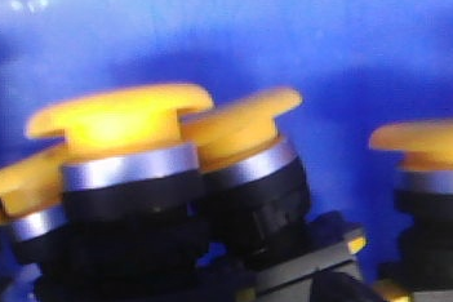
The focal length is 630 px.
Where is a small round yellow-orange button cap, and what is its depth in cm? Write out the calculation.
Pixel: (129, 120)
Edge pixels: (29, 137), (209, 107)
Apparent size = √((209 - 29)² + (137 - 107)²) = 182 px
Actual size ≈ 3.7 cm
Distance = focal length × actual size / apparent size = 630 × 3.7 / 182 = 12.8 cm
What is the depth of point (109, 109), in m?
0.119
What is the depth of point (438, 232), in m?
0.147
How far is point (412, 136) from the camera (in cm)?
14.4
